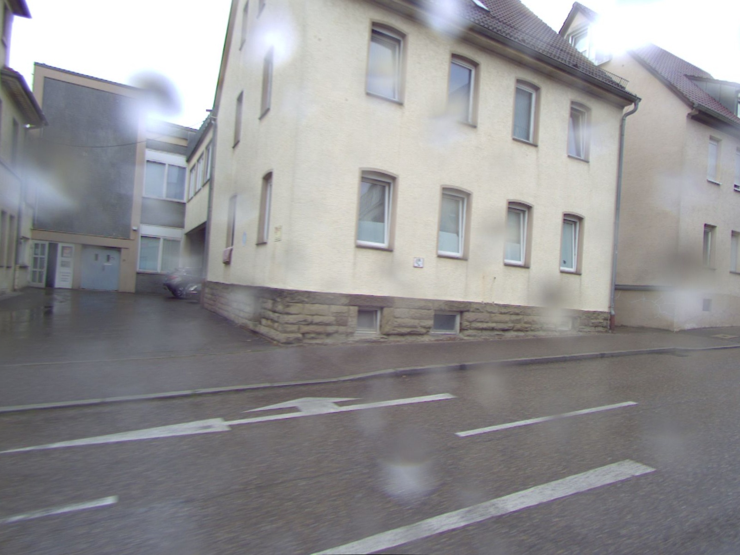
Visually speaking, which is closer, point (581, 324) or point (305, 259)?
point (305, 259)

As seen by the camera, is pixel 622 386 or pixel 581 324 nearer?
pixel 581 324

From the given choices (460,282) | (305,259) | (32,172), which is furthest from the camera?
(32,172)

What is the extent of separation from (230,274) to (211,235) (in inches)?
153

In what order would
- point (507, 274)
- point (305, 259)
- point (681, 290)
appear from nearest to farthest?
point (305, 259)
point (507, 274)
point (681, 290)

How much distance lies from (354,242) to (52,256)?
83.7 feet

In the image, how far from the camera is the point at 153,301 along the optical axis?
24.3 m

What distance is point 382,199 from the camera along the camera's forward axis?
10.1m

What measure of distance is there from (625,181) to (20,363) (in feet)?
60.3

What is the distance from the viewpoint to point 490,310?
11290 mm

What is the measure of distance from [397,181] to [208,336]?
16.8 feet

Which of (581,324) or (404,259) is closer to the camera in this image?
(404,259)

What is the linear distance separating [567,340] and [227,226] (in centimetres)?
1035

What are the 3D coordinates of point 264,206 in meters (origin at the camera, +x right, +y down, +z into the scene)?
(-2.52, -1.65, 10.99)

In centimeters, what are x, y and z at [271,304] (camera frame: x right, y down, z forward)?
(-194, 52, 900)

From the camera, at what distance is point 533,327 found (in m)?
12.2

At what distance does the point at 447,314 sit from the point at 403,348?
1697 millimetres

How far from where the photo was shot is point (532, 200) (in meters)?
12.0

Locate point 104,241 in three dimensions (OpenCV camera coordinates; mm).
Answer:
(-13362, -1751, 23136)

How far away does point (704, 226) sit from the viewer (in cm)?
1651

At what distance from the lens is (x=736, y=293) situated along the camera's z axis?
56.8 feet

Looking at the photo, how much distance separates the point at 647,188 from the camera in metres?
16.1

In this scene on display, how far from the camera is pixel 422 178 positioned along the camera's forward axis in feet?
33.7
